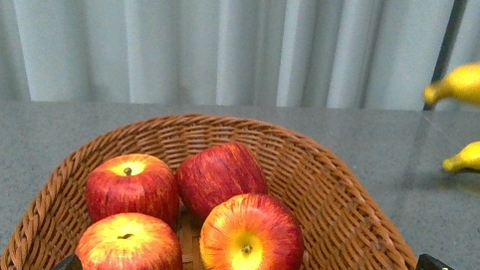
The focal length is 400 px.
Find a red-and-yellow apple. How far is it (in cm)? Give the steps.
Position in the image: (225, 170)
Opposite edges: (180, 194), (257, 161)
Span in pixels = sqrt((257 - 180)^2 + (194 - 161)^2) = 84 px
Physical span ≈ 6.5 cm
Depth = focal length * physical span / span in pixels = 400 * 6.5 / 84 = 31.0 cm
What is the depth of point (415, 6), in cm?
58.5
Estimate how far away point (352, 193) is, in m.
0.300
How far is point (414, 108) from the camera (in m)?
0.652
